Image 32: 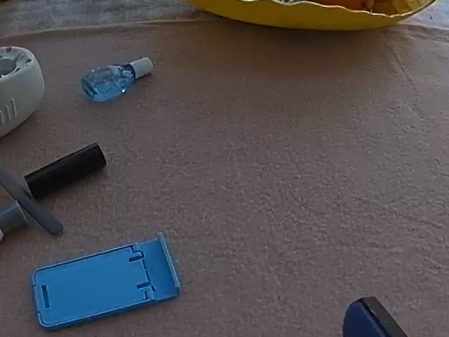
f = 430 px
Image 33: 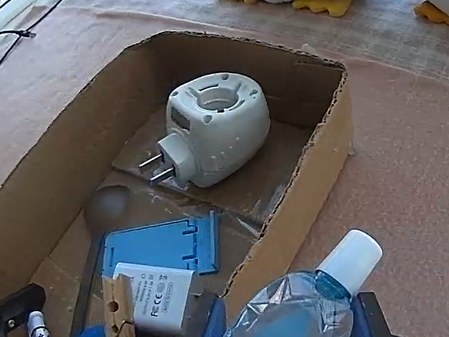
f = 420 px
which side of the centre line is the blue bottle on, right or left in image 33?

right

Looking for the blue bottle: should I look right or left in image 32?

left

